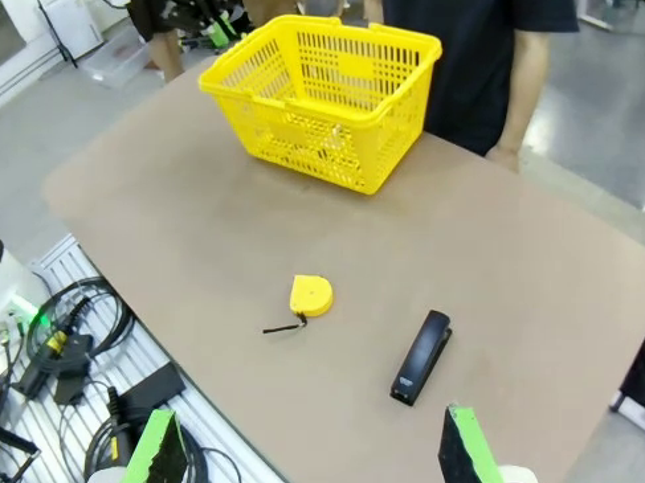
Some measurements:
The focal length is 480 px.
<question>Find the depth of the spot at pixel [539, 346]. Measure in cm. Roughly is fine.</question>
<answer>58</answer>
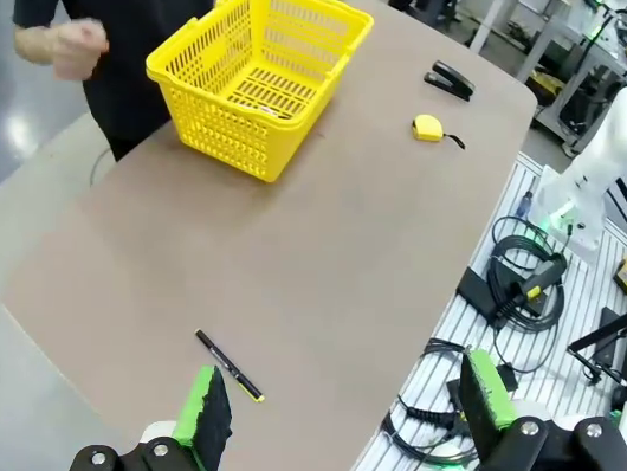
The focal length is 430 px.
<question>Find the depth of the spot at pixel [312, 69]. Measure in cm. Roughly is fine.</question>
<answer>84</answer>
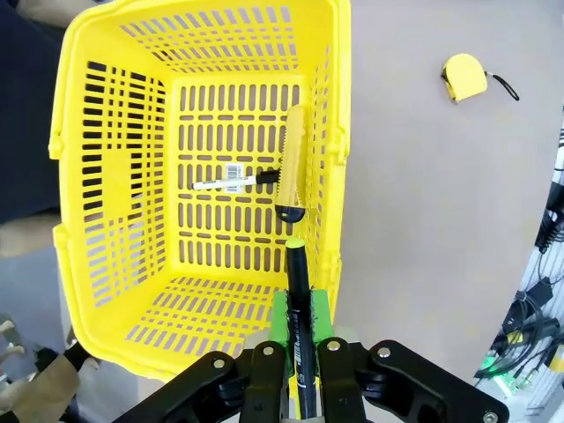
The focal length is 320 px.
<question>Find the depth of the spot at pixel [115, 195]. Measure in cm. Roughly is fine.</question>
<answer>32</answer>
